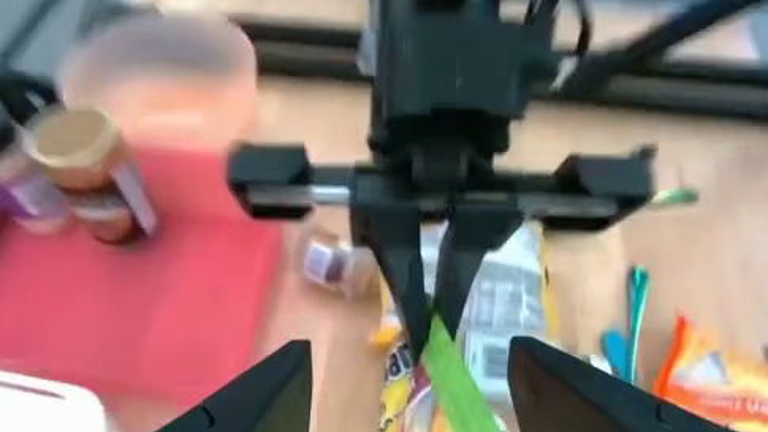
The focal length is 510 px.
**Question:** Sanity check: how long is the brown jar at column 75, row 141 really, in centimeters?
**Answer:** 10.7

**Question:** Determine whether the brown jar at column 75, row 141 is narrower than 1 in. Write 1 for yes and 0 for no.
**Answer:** 0

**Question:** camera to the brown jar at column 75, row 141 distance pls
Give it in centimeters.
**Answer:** 34.6

